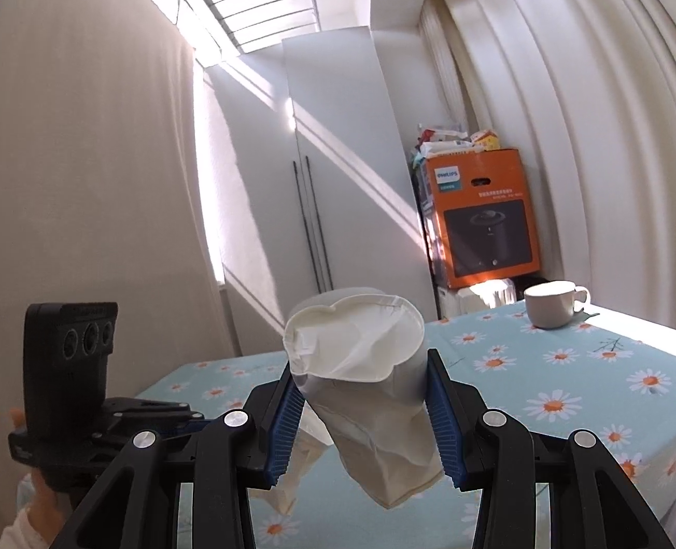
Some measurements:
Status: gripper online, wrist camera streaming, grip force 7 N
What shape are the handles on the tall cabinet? They are long, thin, straight bars.
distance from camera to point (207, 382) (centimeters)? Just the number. 60.6
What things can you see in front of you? A crumpled white item, a mug, a floral cloth, a cardboard box, a tall cabinet and curtains
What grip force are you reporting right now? 7 N
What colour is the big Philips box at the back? Orange
